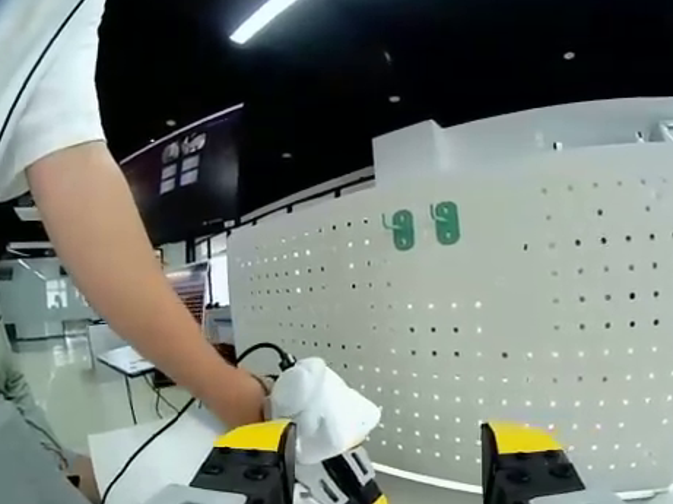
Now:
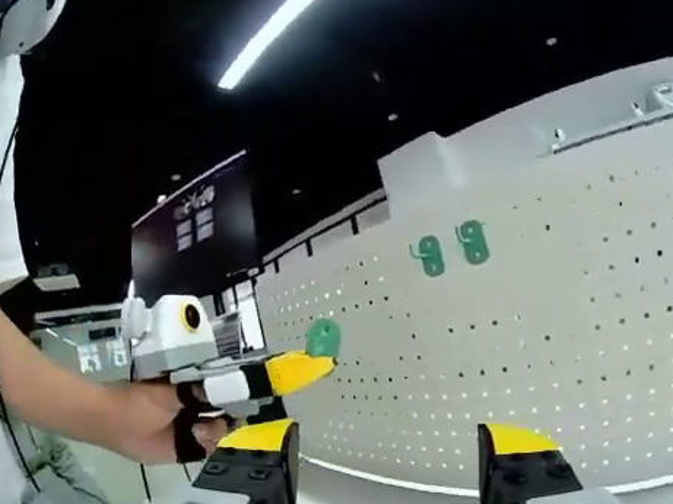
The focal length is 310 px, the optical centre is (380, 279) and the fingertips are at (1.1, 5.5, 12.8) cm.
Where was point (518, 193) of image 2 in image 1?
[500, 183]
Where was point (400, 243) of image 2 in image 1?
[375, 212]
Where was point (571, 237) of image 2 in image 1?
[545, 234]
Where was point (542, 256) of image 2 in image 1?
[513, 248]
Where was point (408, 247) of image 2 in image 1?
[381, 216]
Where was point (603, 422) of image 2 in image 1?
[548, 425]
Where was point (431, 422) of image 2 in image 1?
[376, 396]
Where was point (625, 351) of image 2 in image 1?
[580, 357]
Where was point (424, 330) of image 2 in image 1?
[383, 302]
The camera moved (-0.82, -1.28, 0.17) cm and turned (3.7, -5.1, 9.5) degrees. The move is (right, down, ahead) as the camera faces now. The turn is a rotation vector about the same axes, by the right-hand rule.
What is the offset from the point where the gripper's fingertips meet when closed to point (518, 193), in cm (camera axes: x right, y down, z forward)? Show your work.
Match in image 1: (500, 183)
Lens distortion: too large to triangulate
Estimated depth ≈ 27.2 cm
Right of the camera ≈ 13.5 cm
Down from the camera ≈ -8.4 cm
From the fingertips = (right, down, depth) - fingertips = (13.5, -8.4, 27.2) - (1.1, 5.5, 12.8) = (12.4, -13.9, 14.4) cm
Is that point where the fingertips would close? no
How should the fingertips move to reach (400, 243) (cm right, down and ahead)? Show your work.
Match in image 1: (375, 212)
Lens distortion: small
Corrected for the turn = (375, 212) rotated by (-3.7, 5.1, -9.5) degrees = (393, 232)
Disparity in y = 232 - 243 = -11 px
Pixels from centre = 232 - 279 = -47 px
Depth = (focal length · move down - pixels from centre · move ahead) / disparity = (310 · (-1.28) - (-47) · 0.17) / (-11) = (-396.8 - (-7.99)) / (-11) = -388.81 / (-11) = 35.3 cm
Right of the camera = (x - centre x) · depth / focal length = (400 - 380) · 35.3 / 310 = 2.3 cm
Down from the camera = (y - centre y) · depth / focal length = (243 - 279) · 35.3 / 310 = -4.1 cm
From the fingertips = (right, down, depth) - fingertips = (2.3, -4.1, 35.3) - (1.1, 5.5, 12.8) = (1.2, -9.6, 22.5) cm
Is that point where the fingertips would close? no
